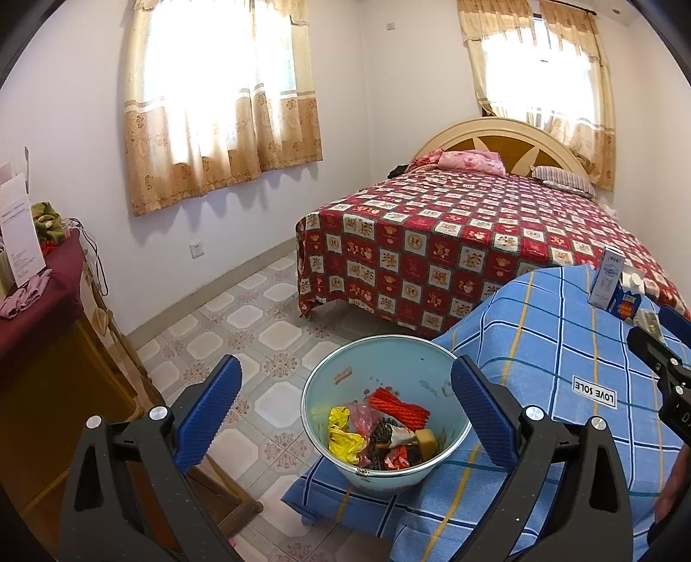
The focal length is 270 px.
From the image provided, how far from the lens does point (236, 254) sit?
1.75 metres

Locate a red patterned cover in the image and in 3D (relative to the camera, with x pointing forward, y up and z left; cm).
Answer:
(454, 234), at (77.8, 15.8, -33.9)

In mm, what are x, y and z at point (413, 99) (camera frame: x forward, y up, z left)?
(2257, 1948, -714)

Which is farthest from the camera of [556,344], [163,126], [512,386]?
[163,126]

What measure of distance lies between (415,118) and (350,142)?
0.76 m

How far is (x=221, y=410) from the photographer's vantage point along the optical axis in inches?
3.55

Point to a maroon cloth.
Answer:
(59, 285)

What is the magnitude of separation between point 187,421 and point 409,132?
301.8cm

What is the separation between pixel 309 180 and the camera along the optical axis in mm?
2156

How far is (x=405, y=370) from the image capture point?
16.56 inches

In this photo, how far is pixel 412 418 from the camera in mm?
402

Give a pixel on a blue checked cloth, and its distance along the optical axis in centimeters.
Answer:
(540,346), 32.1 centimeters

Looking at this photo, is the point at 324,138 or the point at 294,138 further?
the point at 324,138

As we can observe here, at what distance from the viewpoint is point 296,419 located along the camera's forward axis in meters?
0.90

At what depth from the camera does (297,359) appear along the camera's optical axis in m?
1.17

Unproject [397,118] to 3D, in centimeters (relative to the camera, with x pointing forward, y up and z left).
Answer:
(245.9, 179.9, -56.2)

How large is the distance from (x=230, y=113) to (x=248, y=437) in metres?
1.73

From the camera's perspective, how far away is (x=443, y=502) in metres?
0.22

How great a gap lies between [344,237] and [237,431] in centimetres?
86.8

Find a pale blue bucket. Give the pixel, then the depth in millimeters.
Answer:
[415,368], 409 millimeters

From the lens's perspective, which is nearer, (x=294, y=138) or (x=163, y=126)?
(x=163, y=126)
